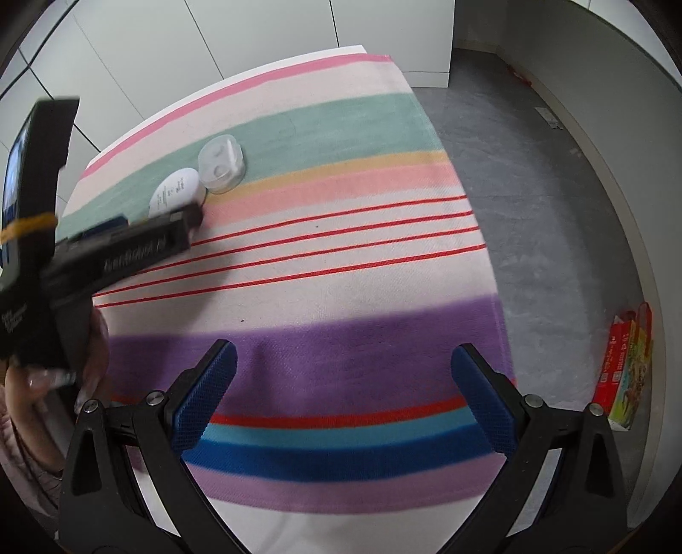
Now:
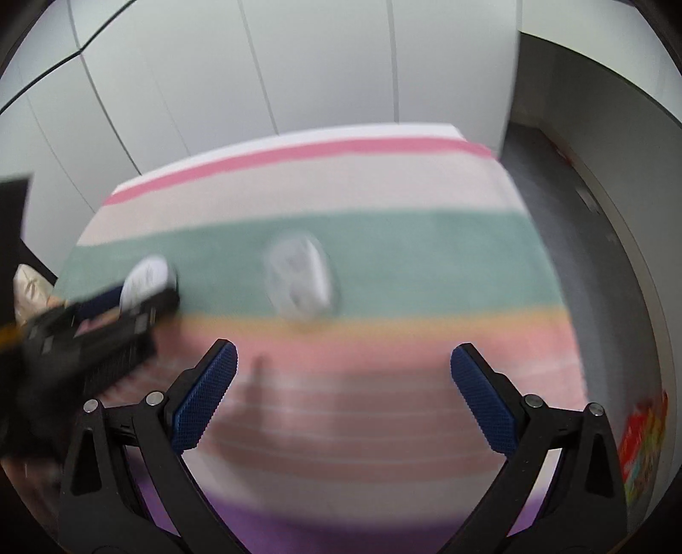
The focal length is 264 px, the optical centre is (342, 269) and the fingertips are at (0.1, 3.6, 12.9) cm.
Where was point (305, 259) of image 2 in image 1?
[224, 148]
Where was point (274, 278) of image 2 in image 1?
[204, 166]
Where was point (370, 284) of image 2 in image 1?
[267, 154]
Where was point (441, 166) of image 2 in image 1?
[338, 75]
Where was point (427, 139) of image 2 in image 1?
[332, 59]
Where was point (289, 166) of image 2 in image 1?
[221, 101]
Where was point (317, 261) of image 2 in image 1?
[231, 148]
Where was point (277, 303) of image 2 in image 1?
[205, 179]
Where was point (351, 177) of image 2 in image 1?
[265, 96]
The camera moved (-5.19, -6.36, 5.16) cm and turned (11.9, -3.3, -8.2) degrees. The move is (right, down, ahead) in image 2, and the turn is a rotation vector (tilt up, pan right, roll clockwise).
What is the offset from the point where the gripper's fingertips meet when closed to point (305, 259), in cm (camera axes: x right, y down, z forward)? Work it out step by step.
Same point in image 1: (224, 148)
Lens distortion: too large to triangulate
Depth ≈ 16.3 cm
Right of the camera = (x − centre x) × depth ÷ focal length = (305 − 342) × 16.3 ÷ 264 = -2.3 cm
Down from the camera = (y − centre y) × depth ÷ focal length = (259 − 269) × 16.3 ÷ 264 = -0.6 cm
From the fingertips = (right, down, depth) − fingertips = (-2.3, -0.6, 16.3) − (0.1, 3.6, 12.9) = (-2.4, -4.2, 3.4) cm
If I closed now, would that point be between the fingertips? no
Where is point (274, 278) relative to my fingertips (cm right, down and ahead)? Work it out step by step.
Same point in image 1: (204, 166)
Lens distortion: too large to triangulate
Depth ≈ 16.1 cm
Right of the camera ≈ -4.3 cm
Down from the camera ≈ 0.5 cm
From the fingertips = (right, down, depth) − fingertips = (-4.3, 0.5, 16.1) − (0.1, 3.6, 12.9) = (-4.4, -3.1, 3.2) cm
If I closed now, would that point be between the fingertips? no
